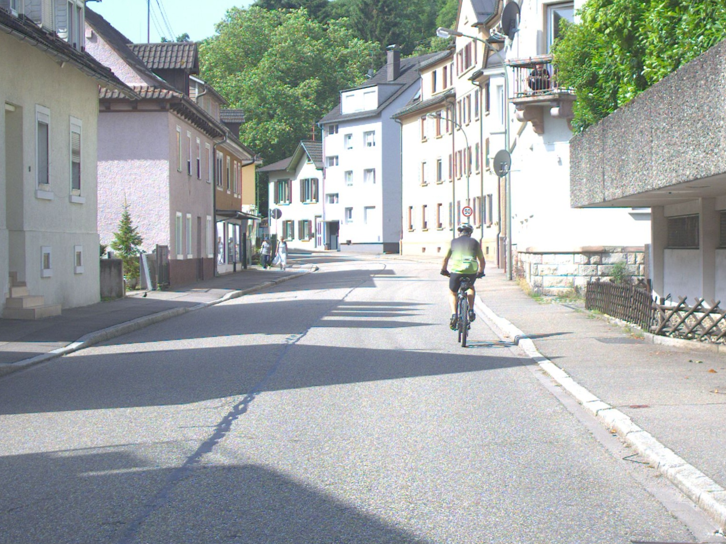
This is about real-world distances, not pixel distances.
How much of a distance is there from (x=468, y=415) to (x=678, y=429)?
2.25 metres

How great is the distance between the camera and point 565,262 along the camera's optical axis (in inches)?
1550

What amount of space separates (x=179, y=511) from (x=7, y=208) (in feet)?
68.3

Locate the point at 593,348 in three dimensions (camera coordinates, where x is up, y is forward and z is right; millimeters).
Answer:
(-1016, 21851, 3094)

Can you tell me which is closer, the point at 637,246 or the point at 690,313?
the point at 690,313

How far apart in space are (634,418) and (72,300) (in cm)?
2186

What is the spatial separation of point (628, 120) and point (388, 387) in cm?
948

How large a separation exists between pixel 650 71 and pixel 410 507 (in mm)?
15386

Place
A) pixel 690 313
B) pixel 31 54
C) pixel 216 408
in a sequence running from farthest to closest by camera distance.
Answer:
1. pixel 31 54
2. pixel 690 313
3. pixel 216 408

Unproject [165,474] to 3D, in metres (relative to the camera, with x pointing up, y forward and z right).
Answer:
(-1.29, 10.49, -1.27)

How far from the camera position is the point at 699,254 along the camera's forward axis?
93.8ft

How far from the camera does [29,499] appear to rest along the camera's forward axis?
9.69 m

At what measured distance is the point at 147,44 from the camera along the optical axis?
194 ft

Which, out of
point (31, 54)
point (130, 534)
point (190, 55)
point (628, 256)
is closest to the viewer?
point (130, 534)

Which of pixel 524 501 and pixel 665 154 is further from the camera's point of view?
pixel 665 154

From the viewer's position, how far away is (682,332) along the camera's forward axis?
22.6 meters

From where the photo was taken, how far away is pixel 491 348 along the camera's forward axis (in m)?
22.7

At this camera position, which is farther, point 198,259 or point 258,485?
point 198,259

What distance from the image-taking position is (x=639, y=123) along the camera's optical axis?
23.5 meters

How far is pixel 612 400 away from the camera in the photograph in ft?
49.8

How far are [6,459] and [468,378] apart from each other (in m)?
7.30

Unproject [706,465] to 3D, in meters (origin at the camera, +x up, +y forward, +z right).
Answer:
(-1.25, 10.60, 2.23)

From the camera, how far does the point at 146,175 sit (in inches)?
1921
